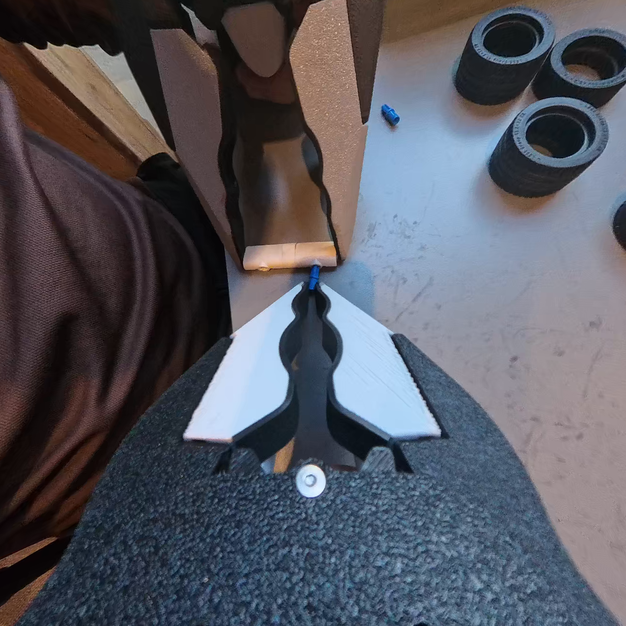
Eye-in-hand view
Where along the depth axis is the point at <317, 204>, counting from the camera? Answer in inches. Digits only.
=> 6.6
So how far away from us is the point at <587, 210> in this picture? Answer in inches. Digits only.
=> 5.6
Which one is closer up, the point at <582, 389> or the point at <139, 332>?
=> point at <582, 389>
